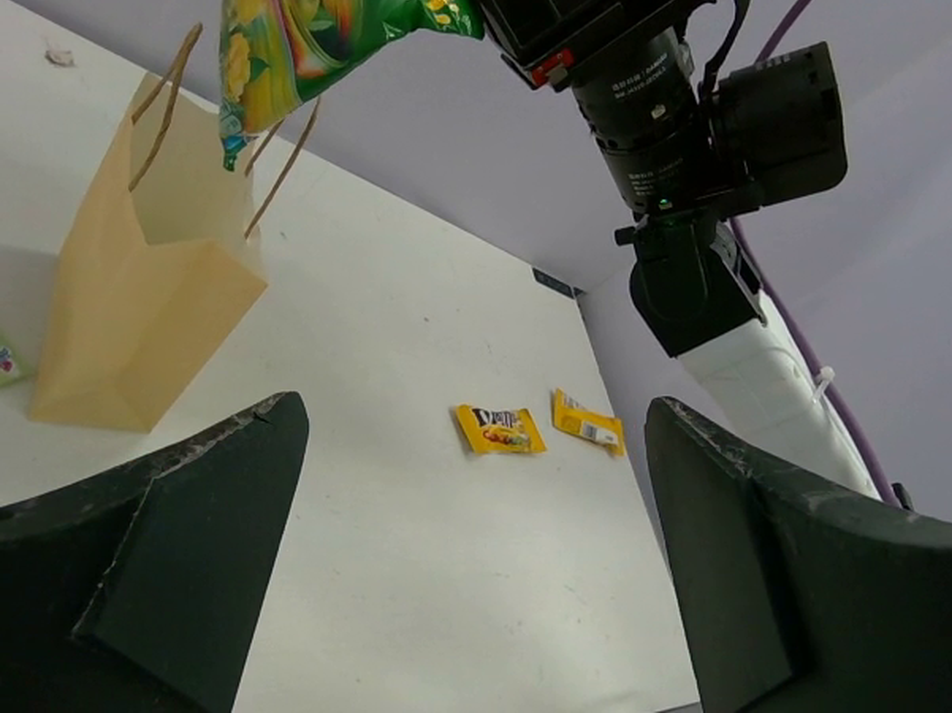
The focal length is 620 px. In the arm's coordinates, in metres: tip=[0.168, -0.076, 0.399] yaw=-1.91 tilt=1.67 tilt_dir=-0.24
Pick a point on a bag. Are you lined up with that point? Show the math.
Bag: at (160, 270)
Where the gripper would land if it went straight down: below the image
Gap right in the image ~ -0.067 m
Gap up in the image ~ 0.179 m
Image right, in the arm's axes = (cos(yaw), sin(yaw)) = (cos(-1.91), sin(-1.91)) = (-0.333, -0.943)
Image up, in the arm's axes = (-sin(yaw), cos(yaw)) = (0.943, -0.333)
Move = gap right * image right + gap up * image up = -0.067 * (-0.333, -0.943) + 0.179 * (0.943, -0.333) = (0.191, 0.004) m
New position = tip + move = (0.168, -0.076) + (0.191, 0.004) = (0.359, -0.072) m
Distance to move = sqrt(0.191**2 + 0.004**2) = 0.191 m
Lined up (within 0.02 m)? 0.191 >= 0.02, so no
